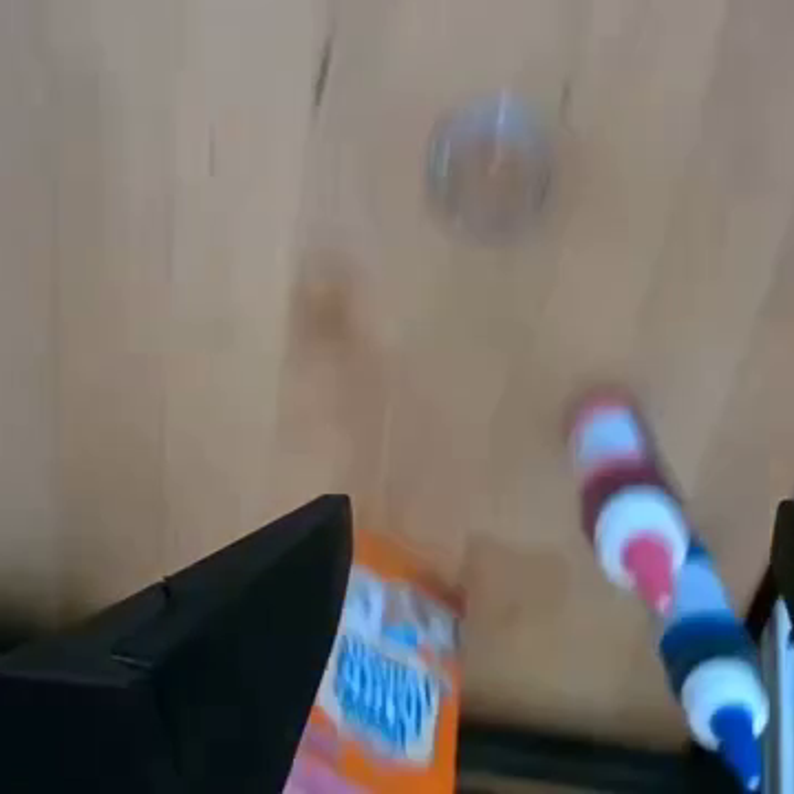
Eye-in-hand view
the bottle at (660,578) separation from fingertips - 11.1 centimetres
